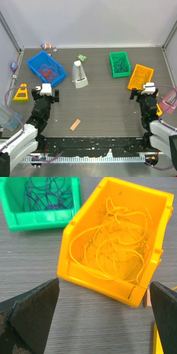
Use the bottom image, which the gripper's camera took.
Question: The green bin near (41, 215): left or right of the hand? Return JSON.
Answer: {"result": "left"}

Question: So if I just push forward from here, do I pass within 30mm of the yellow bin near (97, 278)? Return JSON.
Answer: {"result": false}

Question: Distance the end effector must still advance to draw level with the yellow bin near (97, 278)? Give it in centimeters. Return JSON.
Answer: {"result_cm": 3.8}

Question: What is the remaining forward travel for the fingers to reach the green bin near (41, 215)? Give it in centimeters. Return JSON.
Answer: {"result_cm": 14.7}

